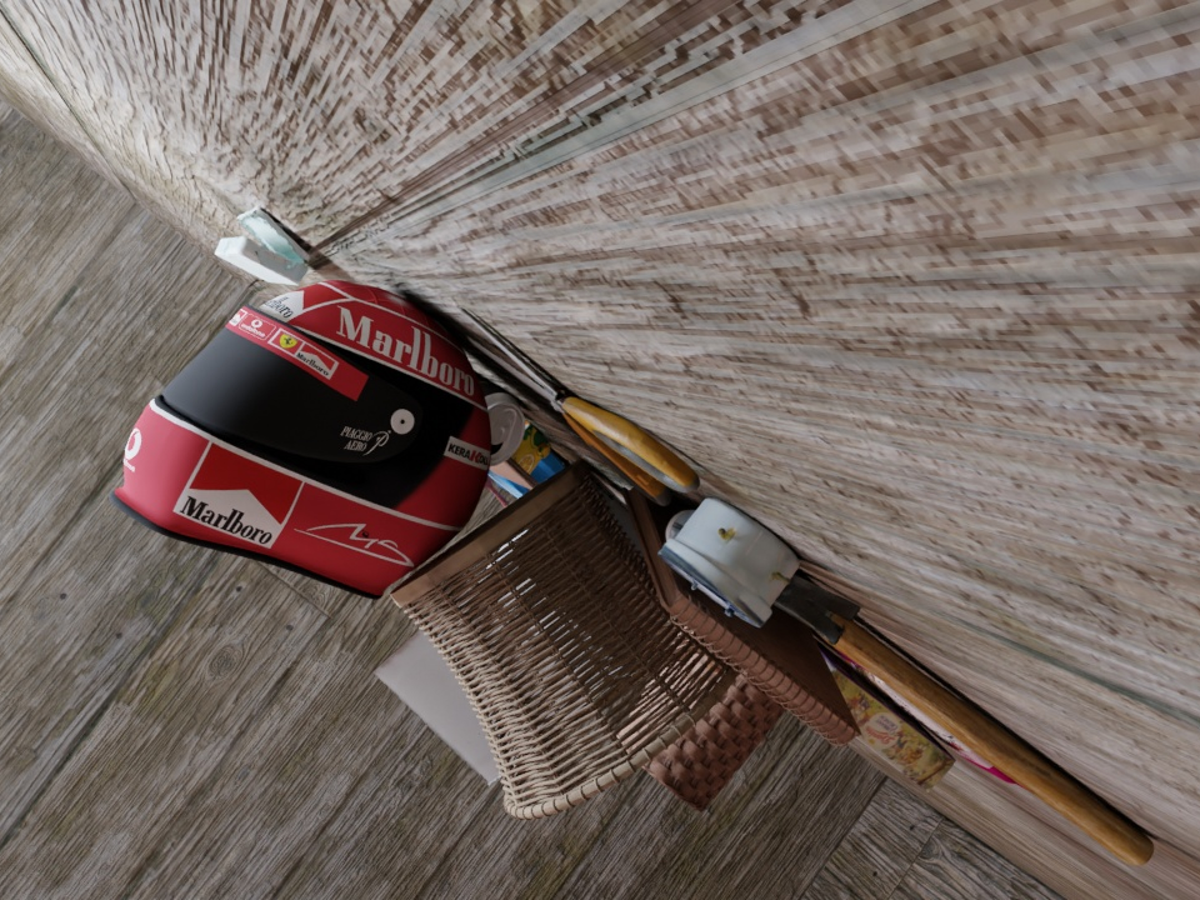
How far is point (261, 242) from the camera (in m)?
1.077
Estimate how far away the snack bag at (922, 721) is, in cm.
101.6
